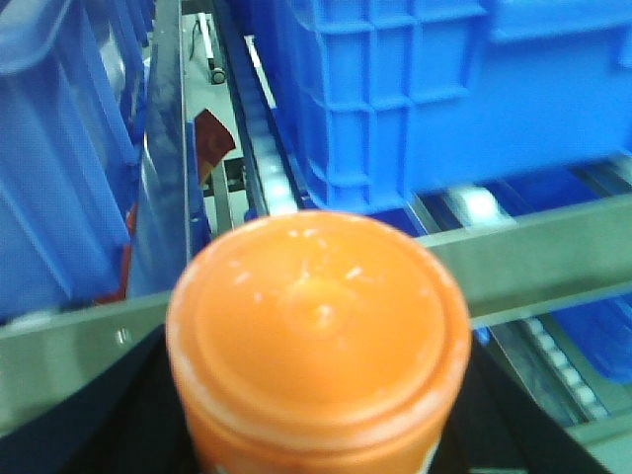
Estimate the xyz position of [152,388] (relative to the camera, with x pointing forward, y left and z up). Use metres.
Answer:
(0.089, 0.027, -0.031)

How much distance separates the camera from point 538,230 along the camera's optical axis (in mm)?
326

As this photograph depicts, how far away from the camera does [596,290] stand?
358 millimetres

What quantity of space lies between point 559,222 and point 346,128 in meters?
0.155

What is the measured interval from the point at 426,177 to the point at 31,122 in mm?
252

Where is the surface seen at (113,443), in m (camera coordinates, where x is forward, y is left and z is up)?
(0.075, 0.029, -0.035)

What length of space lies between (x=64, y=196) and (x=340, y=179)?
6.74 inches

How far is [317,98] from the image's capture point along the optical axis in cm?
30.6

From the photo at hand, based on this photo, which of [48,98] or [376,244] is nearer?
[376,244]

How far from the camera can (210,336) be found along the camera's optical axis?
0.077m

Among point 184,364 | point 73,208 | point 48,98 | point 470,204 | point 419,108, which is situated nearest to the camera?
point 184,364

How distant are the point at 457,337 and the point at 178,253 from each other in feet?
0.811

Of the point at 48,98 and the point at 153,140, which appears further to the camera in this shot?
the point at 153,140

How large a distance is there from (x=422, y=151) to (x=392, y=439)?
291 mm

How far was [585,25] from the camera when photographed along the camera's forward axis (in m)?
0.275

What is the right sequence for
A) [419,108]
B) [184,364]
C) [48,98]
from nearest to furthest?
[184,364]
[48,98]
[419,108]

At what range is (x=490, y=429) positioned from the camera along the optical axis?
78 mm

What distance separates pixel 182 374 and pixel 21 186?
218mm

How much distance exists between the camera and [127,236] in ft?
1.019

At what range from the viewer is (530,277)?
33.9cm

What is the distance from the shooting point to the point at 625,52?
1.013ft

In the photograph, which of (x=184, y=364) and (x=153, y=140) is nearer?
(x=184, y=364)

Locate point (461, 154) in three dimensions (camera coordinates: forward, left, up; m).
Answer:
(0.350, -0.112, 0.044)
